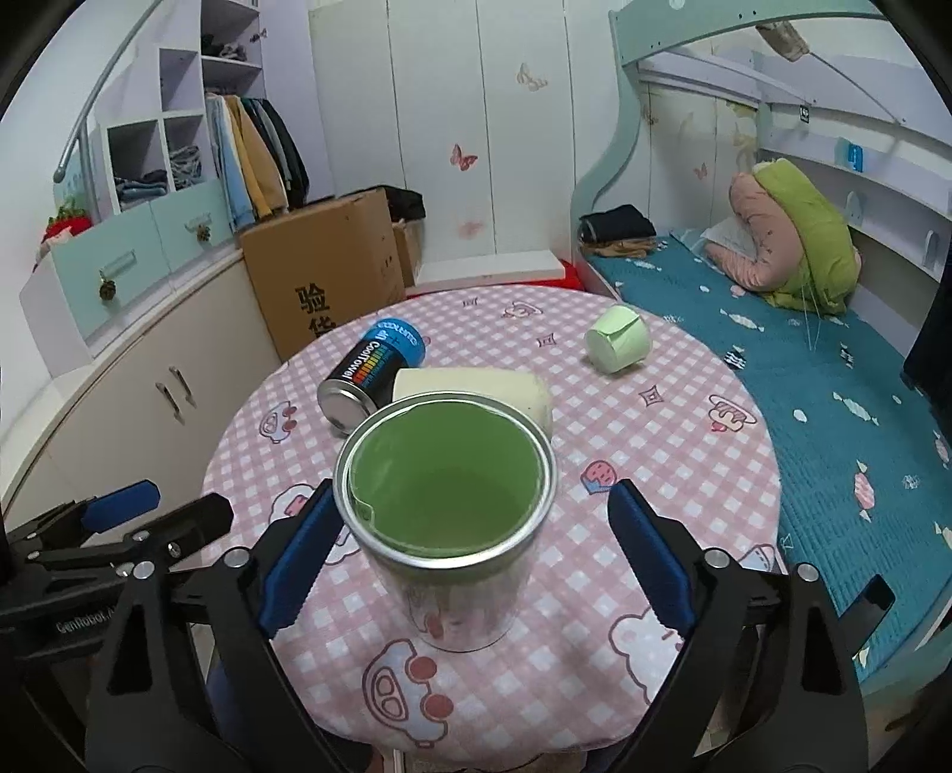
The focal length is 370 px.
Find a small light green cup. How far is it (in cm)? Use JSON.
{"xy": [616, 339], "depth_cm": 32.2}
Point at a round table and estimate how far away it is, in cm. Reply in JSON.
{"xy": [683, 451], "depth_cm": 26.0}
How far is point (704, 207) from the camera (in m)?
1.51
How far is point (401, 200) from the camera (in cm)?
135.3
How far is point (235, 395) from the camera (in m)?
0.95
